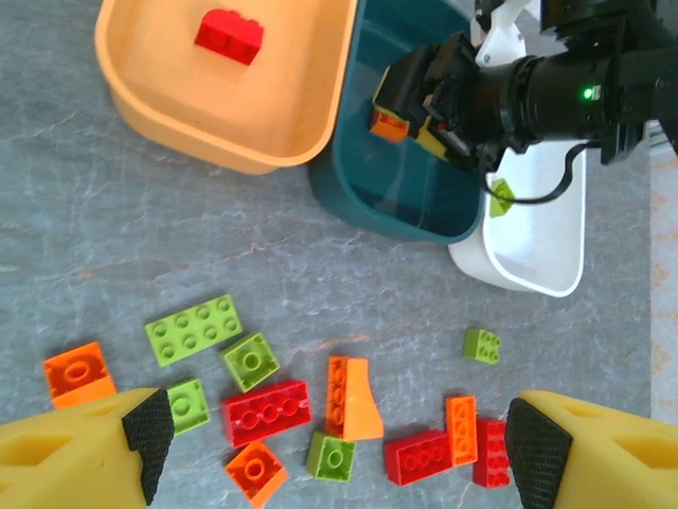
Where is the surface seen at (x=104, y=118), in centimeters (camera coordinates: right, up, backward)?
(-16.6, 9.9, -29.9)

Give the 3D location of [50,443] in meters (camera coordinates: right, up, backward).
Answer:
(-0.047, -0.031, -0.069)

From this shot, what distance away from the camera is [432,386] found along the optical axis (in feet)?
1.372

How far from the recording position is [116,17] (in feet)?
0.868

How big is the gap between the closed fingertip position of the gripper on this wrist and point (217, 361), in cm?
24.5

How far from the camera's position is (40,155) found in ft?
0.908

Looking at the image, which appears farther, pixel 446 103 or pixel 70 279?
pixel 446 103

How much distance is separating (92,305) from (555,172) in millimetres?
521

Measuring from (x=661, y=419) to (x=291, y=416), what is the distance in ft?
2.136

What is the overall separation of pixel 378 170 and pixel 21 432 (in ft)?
1.245

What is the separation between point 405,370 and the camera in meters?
0.403

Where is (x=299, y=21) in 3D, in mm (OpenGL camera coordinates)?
(-33, 220, -390)

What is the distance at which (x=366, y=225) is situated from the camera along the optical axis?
0.368 meters

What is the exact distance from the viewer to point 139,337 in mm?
292

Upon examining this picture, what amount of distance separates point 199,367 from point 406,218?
0.241 meters

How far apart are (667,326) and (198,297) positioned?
2.485 ft

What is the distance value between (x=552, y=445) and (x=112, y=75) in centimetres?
27.9

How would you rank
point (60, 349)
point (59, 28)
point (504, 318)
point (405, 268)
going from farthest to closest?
point (504, 318) > point (405, 268) > point (59, 28) > point (60, 349)

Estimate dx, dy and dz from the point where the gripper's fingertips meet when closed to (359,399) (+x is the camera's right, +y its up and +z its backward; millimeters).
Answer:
(20, -82, -244)

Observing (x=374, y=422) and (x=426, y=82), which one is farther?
(x=374, y=422)

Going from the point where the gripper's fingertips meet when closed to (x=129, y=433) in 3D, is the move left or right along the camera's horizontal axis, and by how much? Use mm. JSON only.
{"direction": "left", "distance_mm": 39}

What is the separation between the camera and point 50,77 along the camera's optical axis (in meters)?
0.285

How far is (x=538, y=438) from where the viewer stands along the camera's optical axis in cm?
8.1

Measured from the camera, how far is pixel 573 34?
0.809 ft

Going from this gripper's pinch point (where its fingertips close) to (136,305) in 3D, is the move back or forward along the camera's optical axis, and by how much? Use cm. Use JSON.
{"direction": "forward", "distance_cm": 20.0}

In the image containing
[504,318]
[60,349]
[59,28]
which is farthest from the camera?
[504,318]
